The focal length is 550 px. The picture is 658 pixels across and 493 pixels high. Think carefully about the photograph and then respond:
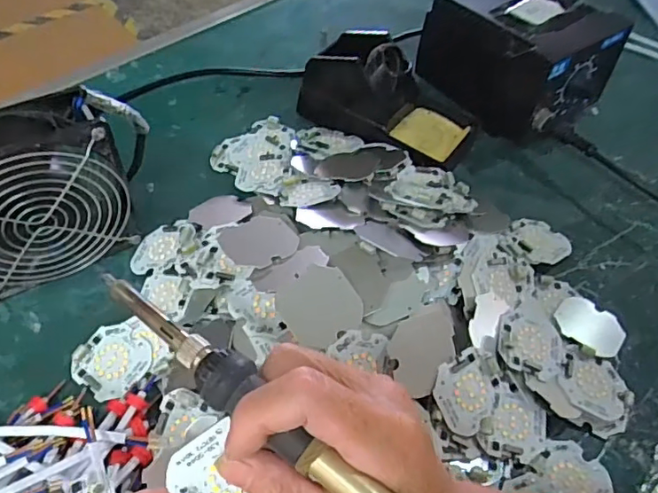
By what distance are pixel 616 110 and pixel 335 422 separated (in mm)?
514

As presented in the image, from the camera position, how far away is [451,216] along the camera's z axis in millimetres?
400

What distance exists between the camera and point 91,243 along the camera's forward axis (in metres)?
0.383

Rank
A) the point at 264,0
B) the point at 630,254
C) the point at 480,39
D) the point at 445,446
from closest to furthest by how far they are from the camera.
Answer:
1. the point at 445,446
2. the point at 630,254
3. the point at 480,39
4. the point at 264,0

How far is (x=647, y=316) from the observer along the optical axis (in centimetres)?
41.4

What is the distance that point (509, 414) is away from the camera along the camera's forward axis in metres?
0.346

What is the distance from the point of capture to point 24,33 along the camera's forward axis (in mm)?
1728

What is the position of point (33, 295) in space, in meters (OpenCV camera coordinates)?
(-0.210, 0.035, 0.381)

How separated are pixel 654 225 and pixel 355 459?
1.299ft

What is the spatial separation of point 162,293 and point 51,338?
0.258 ft

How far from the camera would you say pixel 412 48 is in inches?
22.10

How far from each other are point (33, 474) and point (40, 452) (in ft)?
0.039

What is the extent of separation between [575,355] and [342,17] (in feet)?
1.444

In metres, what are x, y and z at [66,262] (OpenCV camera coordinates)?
(-0.188, 0.011, 0.386)

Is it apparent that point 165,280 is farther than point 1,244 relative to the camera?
Yes

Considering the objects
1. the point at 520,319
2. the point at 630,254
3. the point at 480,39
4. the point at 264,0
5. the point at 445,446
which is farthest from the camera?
the point at 264,0

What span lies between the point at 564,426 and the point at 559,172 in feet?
0.771

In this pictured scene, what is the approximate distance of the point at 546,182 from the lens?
0.489m

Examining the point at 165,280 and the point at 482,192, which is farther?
the point at 482,192

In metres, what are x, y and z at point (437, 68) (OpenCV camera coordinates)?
(0.104, -0.170, 0.538)

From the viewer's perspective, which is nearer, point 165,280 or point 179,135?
point 165,280

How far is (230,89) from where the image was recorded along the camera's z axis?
53.4 centimetres

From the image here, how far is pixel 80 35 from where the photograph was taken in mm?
1750
